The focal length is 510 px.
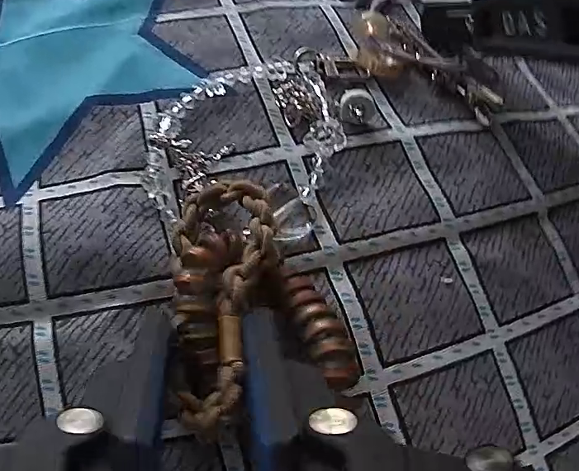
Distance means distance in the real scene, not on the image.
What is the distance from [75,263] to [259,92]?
88 millimetres

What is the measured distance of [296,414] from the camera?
0.276ft

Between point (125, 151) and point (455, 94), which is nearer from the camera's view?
point (125, 151)

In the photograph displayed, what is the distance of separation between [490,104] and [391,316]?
106 mm

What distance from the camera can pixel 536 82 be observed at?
0.211 metres

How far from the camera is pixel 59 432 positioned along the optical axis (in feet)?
0.237

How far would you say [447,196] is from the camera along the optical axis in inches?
6.68

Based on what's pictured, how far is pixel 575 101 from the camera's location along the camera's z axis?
0.210m

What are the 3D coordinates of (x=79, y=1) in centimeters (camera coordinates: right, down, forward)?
(-8.9, -10.2, 19.1)

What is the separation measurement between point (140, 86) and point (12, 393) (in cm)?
11.4

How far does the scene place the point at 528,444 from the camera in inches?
5.26

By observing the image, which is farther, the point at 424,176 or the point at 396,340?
the point at 424,176

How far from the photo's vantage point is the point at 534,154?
0.187 metres

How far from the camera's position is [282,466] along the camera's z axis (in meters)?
0.076

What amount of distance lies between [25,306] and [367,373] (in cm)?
9.7

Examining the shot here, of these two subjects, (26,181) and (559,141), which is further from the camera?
(559,141)

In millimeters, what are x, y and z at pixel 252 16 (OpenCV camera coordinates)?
(-14, -91, 199)

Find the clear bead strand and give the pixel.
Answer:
(245, 89)
